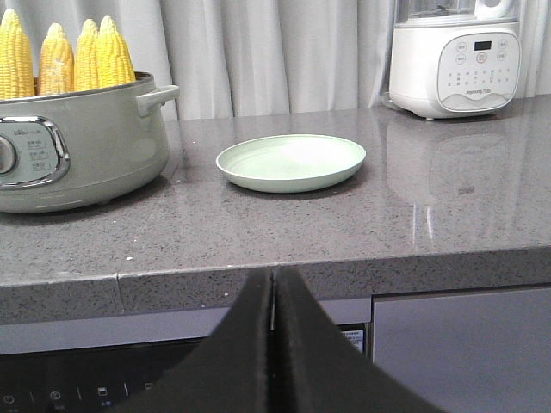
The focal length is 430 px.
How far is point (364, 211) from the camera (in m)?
0.46
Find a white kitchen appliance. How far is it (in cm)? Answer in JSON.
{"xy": [456, 47], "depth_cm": 72.7}
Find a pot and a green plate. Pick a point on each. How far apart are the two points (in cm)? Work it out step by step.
Pot: pixel (77, 148), depth: about 45.7 cm
Green plate: pixel (284, 163), depth: about 60.4 cm
Offset across the image: about 22.0 cm
Depth offset = 60.4 - 45.7 = 14.7 cm
Total distance = sqrt(offset across the image^2 + depth offset^2) = sqrt(22.0^2 + 14.7^2) = 26.5 cm
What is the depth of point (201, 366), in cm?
7.2
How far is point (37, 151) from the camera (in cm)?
43.9
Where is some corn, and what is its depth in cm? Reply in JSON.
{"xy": [115, 70], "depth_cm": 56.1}
